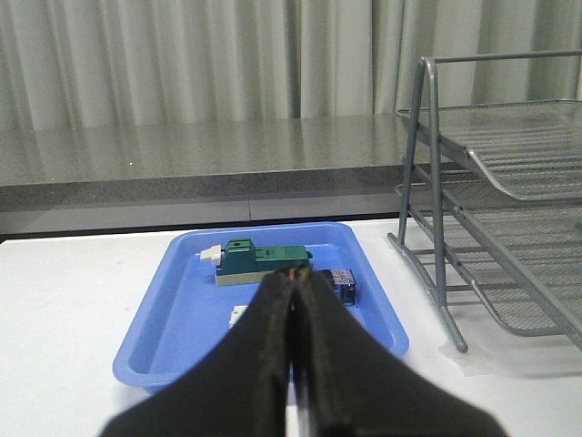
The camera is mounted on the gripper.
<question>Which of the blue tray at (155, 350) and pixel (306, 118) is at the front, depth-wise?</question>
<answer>the blue tray at (155, 350)</answer>
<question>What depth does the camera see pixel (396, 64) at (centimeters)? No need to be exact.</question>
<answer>123 centimeters</answer>
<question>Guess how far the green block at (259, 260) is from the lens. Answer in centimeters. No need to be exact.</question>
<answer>56 centimeters</answer>
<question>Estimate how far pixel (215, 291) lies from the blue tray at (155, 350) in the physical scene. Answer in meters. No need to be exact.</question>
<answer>0.12 meters</answer>
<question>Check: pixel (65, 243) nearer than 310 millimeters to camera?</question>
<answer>no</answer>
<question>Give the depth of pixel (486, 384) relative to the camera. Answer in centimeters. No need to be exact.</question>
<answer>39 centimeters</answer>
